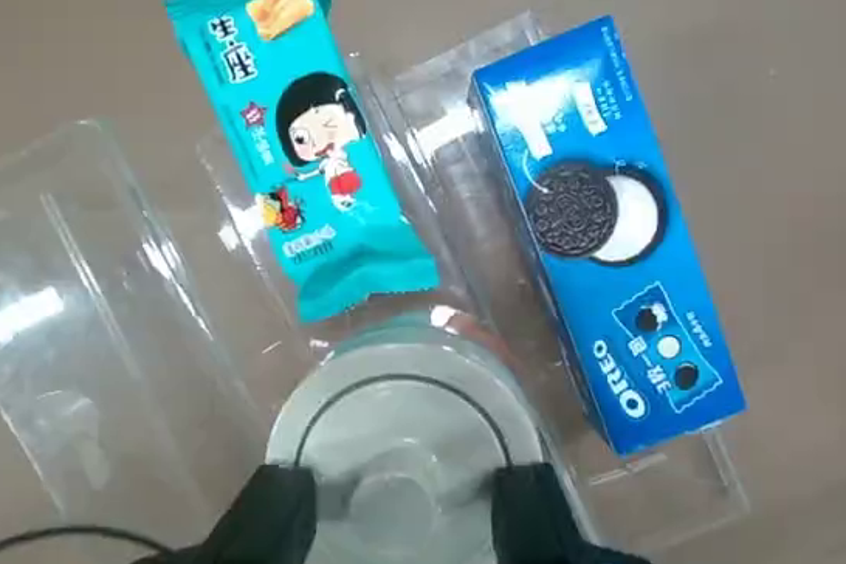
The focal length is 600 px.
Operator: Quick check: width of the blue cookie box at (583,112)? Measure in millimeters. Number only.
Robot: 62
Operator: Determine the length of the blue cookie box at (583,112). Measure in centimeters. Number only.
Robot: 17.3
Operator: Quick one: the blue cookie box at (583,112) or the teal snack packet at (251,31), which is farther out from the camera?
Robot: blue cookie box
